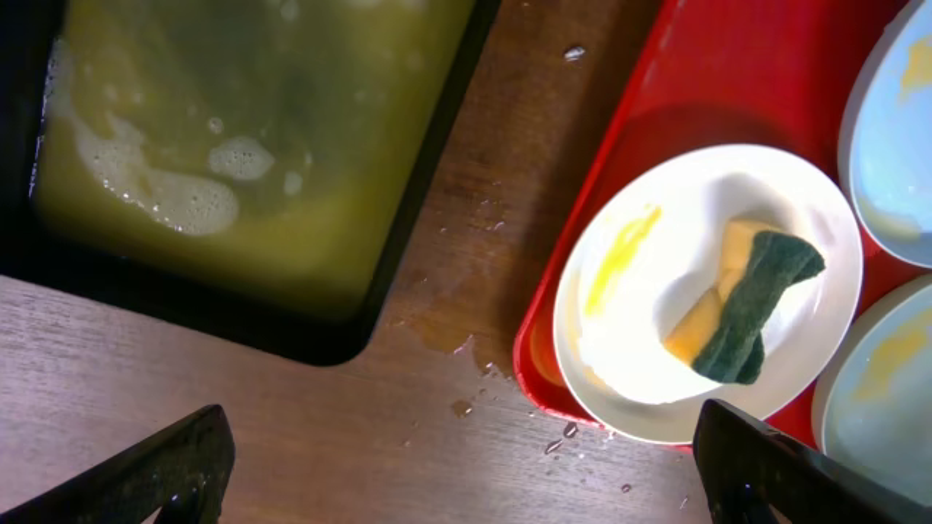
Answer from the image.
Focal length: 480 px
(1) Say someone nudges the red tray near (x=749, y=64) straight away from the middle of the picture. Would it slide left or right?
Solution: right
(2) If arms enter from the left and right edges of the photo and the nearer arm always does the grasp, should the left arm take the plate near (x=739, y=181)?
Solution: no
